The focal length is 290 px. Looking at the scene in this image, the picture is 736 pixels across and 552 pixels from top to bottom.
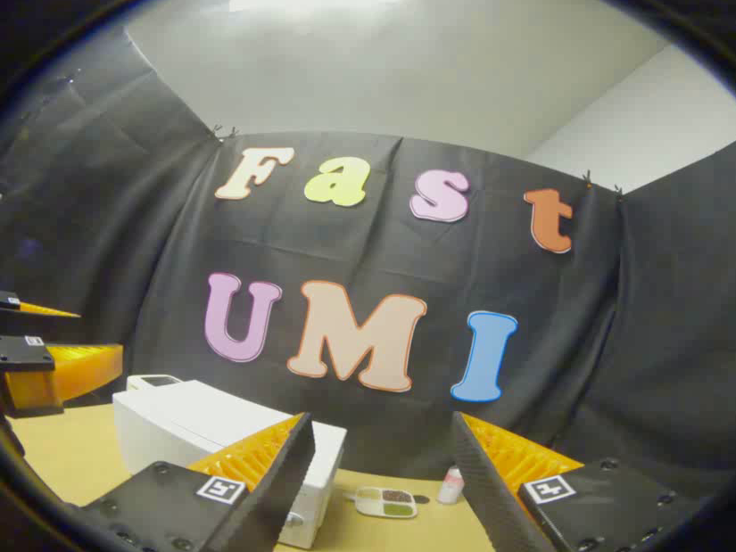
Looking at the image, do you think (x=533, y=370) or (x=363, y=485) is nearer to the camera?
(x=363, y=485)

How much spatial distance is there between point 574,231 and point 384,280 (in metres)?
0.72

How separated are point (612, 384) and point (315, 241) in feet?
3.58

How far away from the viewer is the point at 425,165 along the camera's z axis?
37.30 inches

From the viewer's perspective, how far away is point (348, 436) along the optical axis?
732mm

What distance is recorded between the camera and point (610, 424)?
50.6cm

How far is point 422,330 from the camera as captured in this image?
795 mm

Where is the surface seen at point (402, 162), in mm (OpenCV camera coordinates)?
(119, -467, 959)

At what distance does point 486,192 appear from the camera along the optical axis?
0.89 metres

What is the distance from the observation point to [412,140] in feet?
3.26

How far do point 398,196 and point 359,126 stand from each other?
1.35m

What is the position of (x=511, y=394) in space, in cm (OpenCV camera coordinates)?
(43.5, 40.5, 72.2)

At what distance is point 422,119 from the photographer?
1.71 meters

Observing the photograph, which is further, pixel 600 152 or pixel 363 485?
pixel 600 152

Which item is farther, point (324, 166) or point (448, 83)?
point (448, 83)

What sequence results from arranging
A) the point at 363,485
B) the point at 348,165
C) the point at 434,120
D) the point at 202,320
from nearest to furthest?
the point at 363,485 → the point at 202,320 → the point at 348,165 → the point at 434,120

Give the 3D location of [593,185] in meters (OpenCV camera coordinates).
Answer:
(0.901, -0.449, 0.842)

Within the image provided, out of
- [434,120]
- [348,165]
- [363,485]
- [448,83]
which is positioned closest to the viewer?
[363,485]

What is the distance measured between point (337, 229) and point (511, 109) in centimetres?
159.7

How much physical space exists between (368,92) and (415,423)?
6.715ft

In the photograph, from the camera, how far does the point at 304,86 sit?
149.6cm

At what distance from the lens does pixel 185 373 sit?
80.2 centimetres

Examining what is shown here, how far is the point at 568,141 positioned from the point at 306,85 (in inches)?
68.99
